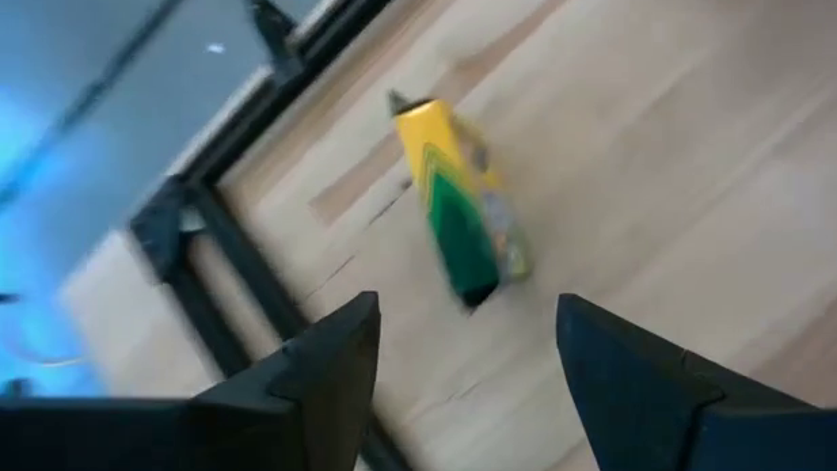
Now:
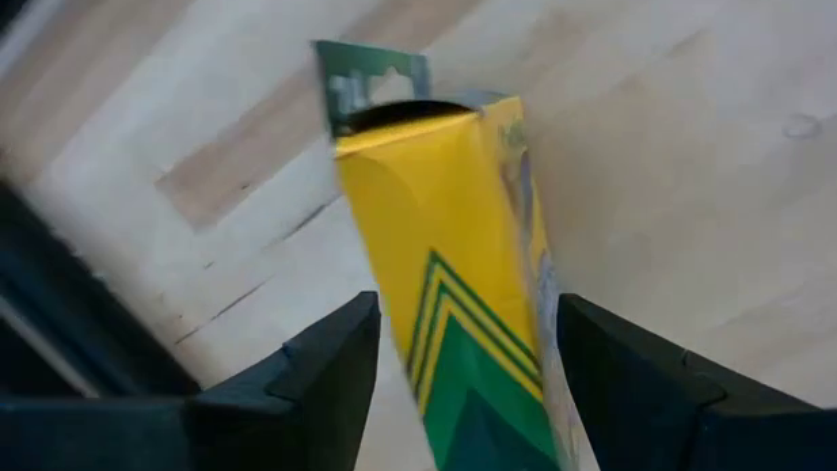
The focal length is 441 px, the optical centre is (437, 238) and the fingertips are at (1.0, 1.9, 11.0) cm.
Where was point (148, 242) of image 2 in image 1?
[300, 236]
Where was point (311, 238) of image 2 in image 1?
[391, 217]
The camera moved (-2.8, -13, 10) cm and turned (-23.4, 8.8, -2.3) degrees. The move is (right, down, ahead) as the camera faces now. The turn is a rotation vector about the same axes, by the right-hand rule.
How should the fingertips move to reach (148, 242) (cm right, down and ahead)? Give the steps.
Match in image 1: (300, 236)
Lens distortion: small
With the camera's turn undone = (300, 236) rotated by (23.4, -8.8, 2.3) degrees = (207, 29)
Parallax in y = 29 − 242 = -213 px
Pixels from centre = 29 − 238 = -209 px
Depth = (focal length × move down − pixels from centre × move ahead) / parallax = (441 × (-13) − (-209) × 10) / (-213) = (-5733 − (-2090)) / (-213) = -3643 / (-213) = 17.1 cm
Right of the camera = (x − centre x) × depth / focal length = (148 − 437) × 17.1 / 441 = -11.2 cm
Down from the camera = (y − centre y) × depth / focal length = (242 − 238) × 17.1 / 441 = 0.2 cm
From the fingertips = (right, down, depth) − fingertips = (-11.2, 0.2, 17.1) − (1.0, 1.9, 11.0) = (-12.2, -1.7, 6.1) cm
Is that point where the fingertips would close? no
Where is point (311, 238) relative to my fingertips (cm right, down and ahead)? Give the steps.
Match in image 1: (391, 217)
Lens distortion: small
With the camera's turn undone = (391, 217) rotated by (23.4, -8.8, 2.3) degrees = (315, 14)
Parallax in y = 14 − 238 = -224 px
Pixels from centre = 14 − 238 = -224 px
Depth = (focal length × move down − pixels from centre × move ahead) / parallax = (441 × (-13) − (-224) × 10) / (-224) = (-5733 − (-2240)) / (-224) = -3493 / (-224) = 15.6 cm
Right of the camera = (x − centre x) × depth / focal length = (311 − 437) × 15.6 / 441 = -4.5 cm
Down from the camera = (y − centre y) × depth / focal length = (238 − 238) × 15.6 / 441 = 0.0 cm
From the fingertips = (right, down, depth) − fingertips = (-4.5, 0.0, 15.6) − (1.0, 1.9, 11.0) = (-5.5, -1.9, 4.6) cm
Is that point where the fingertips would close? no
